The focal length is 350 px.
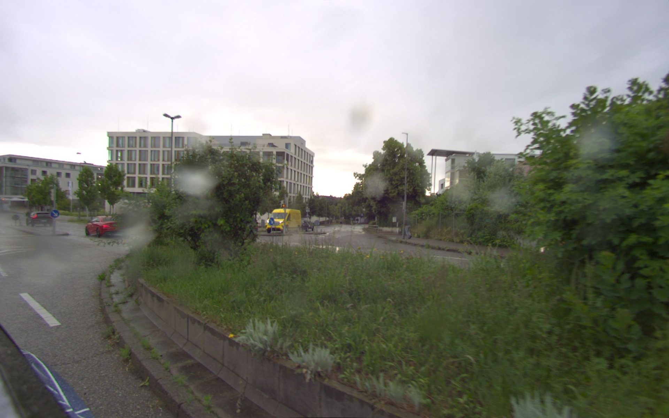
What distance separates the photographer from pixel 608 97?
2.77 meters

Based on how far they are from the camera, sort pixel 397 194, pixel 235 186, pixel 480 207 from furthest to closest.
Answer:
pixel 397 194 > pixel 480 207 > pixel 235 186

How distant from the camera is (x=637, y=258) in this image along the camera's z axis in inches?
92.5

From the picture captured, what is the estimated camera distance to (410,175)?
40.1 m

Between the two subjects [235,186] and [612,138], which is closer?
[612,138]

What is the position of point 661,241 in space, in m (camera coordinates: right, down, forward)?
(2.11, 0.21, 2.21)

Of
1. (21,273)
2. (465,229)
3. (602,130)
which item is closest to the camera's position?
(602,130)

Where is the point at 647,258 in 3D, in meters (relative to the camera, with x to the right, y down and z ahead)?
(2.12, 0.33, 2.31)

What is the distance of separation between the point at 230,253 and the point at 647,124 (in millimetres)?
5333

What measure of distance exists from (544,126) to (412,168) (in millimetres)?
37213

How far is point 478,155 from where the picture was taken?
6050 centimetres

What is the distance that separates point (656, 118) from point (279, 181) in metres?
4.68

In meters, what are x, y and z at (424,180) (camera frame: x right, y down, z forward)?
(10.88, -3.10, 39.94)

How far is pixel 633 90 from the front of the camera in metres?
3.07

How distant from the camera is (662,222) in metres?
2.22

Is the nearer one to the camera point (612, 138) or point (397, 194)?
point (612, 138)

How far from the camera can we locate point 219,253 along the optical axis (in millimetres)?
5729

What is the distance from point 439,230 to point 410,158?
19792 mm

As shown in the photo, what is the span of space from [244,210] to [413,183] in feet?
117

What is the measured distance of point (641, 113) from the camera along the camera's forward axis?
2490 millimetres

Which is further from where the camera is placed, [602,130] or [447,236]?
[447,236]

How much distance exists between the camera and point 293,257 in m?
7.06

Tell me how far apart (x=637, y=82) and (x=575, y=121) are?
1.74 feet
